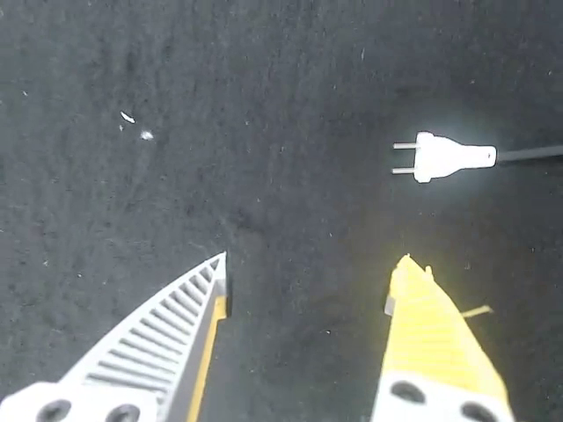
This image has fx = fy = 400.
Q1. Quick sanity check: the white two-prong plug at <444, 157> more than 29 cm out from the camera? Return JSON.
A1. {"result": false}

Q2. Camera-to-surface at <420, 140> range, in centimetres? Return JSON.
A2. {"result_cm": 20.2}

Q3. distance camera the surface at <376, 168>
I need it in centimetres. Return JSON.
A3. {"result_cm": 20.6}

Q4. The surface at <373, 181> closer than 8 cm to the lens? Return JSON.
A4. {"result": false}

